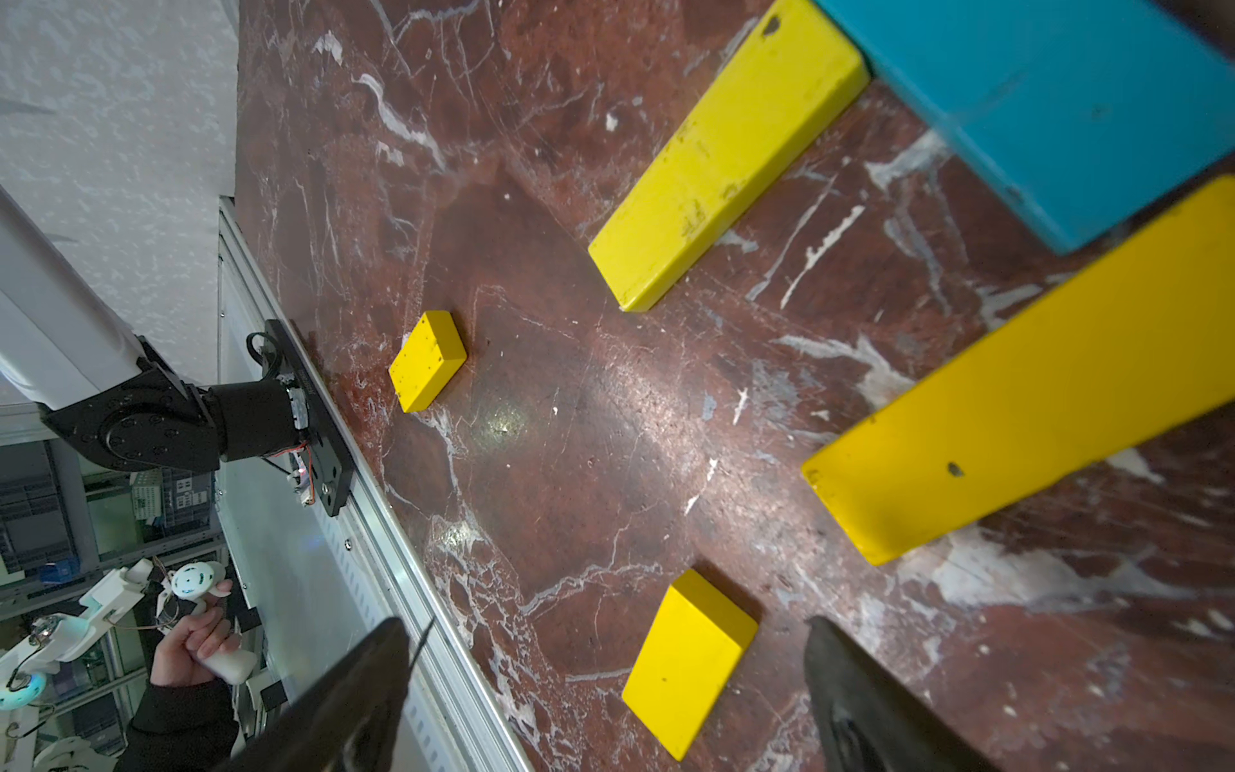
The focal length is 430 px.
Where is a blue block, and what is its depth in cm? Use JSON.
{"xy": [1078, 98], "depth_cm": 8.3}
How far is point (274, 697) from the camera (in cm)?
62.3
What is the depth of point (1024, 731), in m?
0.110
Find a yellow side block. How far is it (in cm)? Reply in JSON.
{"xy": [795, 76], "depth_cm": 11.3}
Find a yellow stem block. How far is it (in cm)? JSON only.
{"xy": [431, 358], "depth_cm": 23.9}
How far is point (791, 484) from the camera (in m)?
0.140
